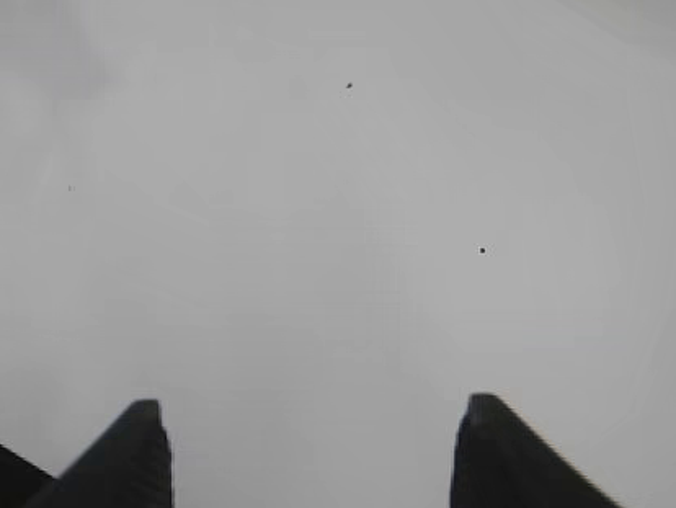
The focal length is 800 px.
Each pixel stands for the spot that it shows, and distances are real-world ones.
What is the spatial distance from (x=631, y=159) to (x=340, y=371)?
17.8 cm

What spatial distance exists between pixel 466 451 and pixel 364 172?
28.9 cm

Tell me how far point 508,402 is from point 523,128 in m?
0.14

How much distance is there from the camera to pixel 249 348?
38.1cm

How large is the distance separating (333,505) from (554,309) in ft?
0.46

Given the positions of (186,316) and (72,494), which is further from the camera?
(186,316)

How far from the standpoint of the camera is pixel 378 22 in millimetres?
401

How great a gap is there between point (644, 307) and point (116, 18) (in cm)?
29.4

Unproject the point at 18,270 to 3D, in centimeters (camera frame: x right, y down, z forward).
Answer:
(-15.1, 0.8, 37.7)

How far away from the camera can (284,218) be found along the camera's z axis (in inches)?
15.28

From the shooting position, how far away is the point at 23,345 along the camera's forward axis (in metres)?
0.37

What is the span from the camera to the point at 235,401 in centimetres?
37.8

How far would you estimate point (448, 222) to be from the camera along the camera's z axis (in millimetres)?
393

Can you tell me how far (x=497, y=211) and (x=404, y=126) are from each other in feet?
0.20

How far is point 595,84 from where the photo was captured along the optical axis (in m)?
0.41

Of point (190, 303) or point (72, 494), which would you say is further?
point (190, 303)

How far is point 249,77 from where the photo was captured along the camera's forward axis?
15.49 inches

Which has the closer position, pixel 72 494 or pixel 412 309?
pixel 72 494

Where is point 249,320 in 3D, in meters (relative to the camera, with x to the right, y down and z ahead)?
(-0.043, 0.032, 0.382)

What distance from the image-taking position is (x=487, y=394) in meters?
0.39

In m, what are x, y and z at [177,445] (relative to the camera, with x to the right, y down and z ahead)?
(-0.075, 0.090, 0.374)
